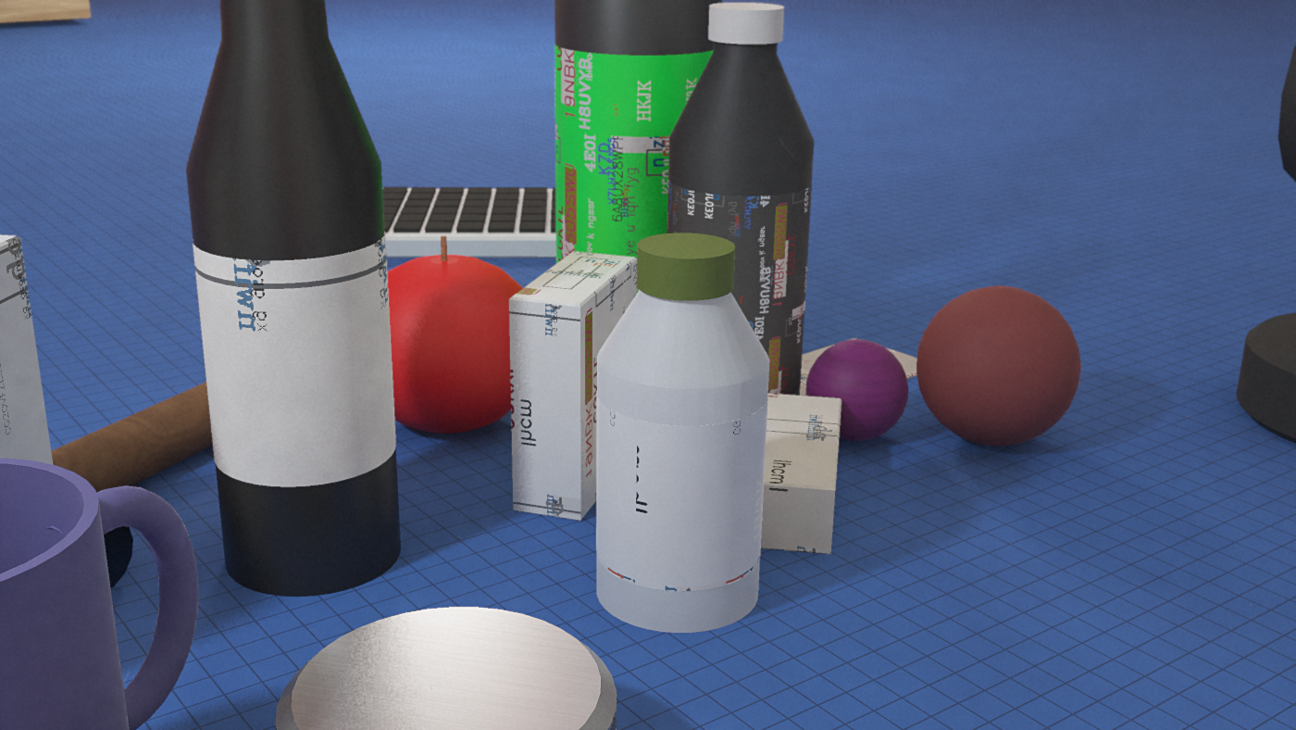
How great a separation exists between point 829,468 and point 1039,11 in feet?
6.470

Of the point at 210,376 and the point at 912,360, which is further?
the point at 912,360

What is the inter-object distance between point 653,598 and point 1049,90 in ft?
3.947

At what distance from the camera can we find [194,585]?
36.5cm

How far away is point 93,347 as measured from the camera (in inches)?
26.92

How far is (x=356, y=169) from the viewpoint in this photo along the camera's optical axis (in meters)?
0.426

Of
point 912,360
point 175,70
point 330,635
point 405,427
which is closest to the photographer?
point 330,635

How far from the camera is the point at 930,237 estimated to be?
909 mm

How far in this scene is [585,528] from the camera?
0.509 metres

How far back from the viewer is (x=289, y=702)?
343 millimetres

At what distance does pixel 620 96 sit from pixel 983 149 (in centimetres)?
65.4

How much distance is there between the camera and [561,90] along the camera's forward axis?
2.064ft

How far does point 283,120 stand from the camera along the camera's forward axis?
413mm

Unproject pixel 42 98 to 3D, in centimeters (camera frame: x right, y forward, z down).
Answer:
(-58.8, 135.1, -25.8)

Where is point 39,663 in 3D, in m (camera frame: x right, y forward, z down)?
(-0.124, 0.284, 0.061)

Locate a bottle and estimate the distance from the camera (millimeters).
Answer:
(680, 444), 419 millimeters

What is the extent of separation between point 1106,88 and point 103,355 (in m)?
1.177

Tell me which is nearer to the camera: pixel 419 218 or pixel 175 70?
pixel 419 218
